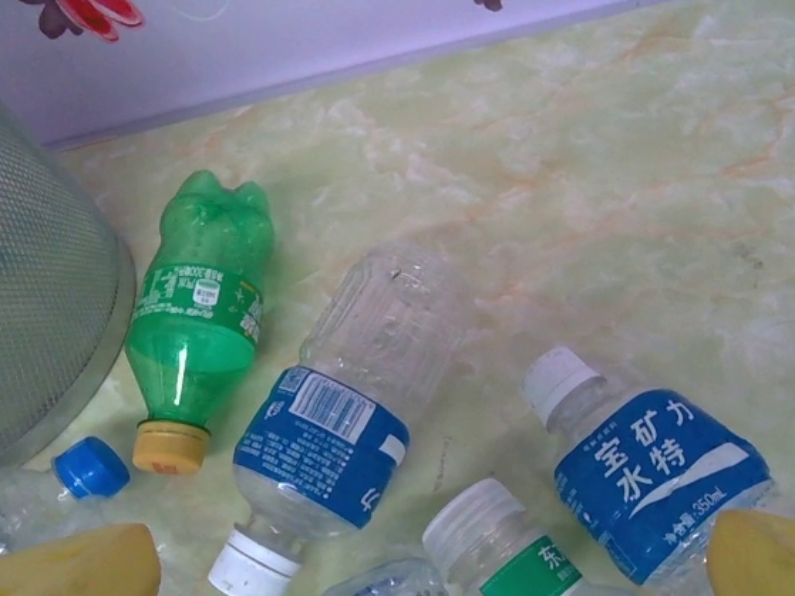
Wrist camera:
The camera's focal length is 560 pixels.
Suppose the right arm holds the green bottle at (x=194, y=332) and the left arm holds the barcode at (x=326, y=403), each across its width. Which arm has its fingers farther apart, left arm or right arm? Right arm.
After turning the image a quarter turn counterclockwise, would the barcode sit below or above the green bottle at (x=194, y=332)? Above.
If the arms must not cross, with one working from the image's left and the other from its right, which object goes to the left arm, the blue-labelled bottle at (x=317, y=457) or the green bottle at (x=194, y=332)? The green bottle.
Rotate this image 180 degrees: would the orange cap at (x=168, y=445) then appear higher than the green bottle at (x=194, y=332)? Yes.
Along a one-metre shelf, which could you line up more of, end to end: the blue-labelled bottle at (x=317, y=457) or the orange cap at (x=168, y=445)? The orange cap.
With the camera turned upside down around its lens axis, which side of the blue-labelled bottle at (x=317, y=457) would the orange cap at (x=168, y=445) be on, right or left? Right.
